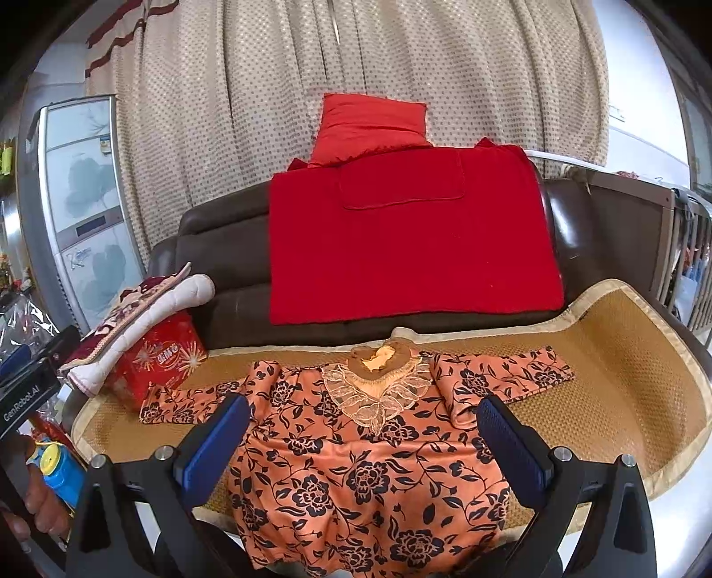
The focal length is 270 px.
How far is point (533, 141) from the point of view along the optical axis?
73.0 centimetres

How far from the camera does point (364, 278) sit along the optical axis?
702 mm

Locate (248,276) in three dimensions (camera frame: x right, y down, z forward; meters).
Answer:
(-0.350, -0.104, 0.807)

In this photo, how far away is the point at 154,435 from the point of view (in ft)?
1.58

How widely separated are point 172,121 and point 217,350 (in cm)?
104.4

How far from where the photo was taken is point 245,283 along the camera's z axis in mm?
816

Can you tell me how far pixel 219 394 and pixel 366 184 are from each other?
661 millimetres

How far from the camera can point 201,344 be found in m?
0.78

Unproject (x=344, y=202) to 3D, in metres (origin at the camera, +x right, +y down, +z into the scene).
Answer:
(-0.043, -0.295, 0.708)

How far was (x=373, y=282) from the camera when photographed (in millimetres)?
696

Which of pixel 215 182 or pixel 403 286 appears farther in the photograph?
pixel 215 182

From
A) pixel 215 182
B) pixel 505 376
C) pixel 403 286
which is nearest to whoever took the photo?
pixel 505 376

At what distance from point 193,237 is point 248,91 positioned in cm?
62.4

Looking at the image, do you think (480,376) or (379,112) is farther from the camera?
(379,112)

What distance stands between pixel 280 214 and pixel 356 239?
0.25 m

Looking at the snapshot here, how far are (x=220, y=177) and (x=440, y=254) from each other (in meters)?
0.93

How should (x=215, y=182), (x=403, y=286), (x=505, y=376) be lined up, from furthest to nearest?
(x=215, y=182) → (x=403, y=286) → (x=505, y=376)

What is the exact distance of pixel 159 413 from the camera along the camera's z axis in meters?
0.54

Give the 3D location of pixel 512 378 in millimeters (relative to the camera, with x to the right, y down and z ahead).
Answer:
(289, 130, 449)

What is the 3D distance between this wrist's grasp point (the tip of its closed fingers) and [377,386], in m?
0.41

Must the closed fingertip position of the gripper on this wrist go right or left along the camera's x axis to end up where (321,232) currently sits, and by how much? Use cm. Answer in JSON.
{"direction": "left", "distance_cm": 10.7}

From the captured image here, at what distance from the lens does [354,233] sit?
2.315ft

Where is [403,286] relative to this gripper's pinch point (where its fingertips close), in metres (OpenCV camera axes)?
(0.109, -0.094, 0.550)

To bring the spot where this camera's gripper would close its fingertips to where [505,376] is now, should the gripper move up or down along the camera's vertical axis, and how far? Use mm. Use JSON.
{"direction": "down", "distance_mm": 90}

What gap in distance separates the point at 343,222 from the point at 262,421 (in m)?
0.53

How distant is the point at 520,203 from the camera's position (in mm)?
597

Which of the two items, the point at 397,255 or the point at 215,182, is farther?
the point at 215,182
